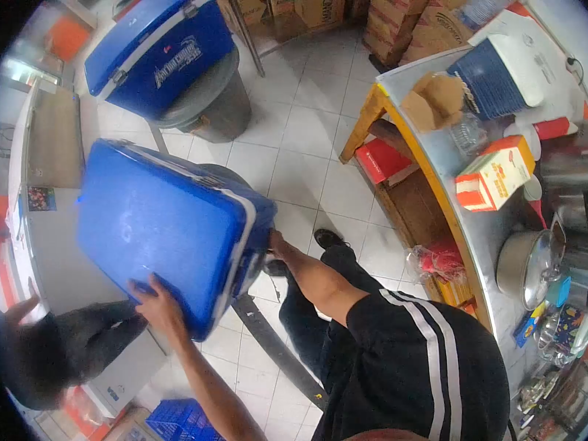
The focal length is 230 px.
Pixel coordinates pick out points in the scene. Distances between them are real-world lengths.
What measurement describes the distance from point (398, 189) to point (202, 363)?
3.517ft

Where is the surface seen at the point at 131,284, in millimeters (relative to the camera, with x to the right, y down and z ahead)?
(-361, 137, 388)

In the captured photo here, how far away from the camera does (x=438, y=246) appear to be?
985 millimetres

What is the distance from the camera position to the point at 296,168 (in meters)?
1.274

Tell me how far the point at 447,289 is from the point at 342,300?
92.8cm

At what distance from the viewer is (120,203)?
0.386 m

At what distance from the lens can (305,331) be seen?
1.998ft

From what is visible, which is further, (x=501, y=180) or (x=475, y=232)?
(x=475, y=232)

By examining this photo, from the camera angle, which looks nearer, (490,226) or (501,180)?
(501,180)

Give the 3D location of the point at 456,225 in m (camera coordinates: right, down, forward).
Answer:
(0.424, 0.013, 0.481)

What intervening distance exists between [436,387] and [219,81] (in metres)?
1.002

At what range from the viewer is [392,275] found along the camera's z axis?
123.2 centimetres

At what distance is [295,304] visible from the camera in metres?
0.699

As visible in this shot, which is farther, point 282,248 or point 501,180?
point 282,248

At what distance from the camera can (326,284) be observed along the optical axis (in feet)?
1.315

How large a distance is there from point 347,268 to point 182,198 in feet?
1.679

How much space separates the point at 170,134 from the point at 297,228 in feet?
3.517

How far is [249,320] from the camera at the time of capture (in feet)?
4.386

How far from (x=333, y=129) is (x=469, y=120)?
91.9 cm

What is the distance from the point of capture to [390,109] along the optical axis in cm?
48.6

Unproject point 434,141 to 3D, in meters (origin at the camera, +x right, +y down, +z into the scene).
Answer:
(0.338, -0.195, 0.449)
